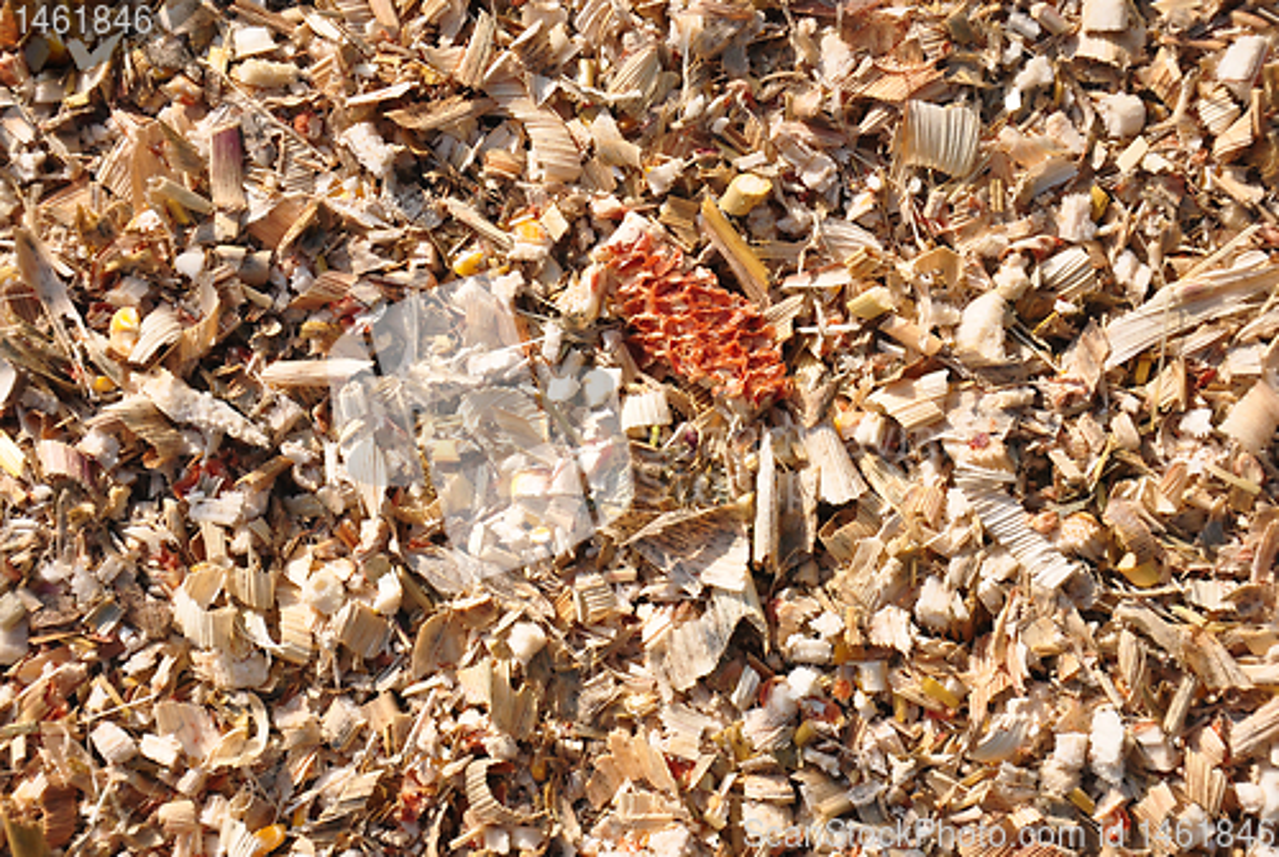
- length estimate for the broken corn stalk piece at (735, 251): 31 mm
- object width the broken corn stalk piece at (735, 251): 7 mm
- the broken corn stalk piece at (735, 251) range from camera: 336 mm
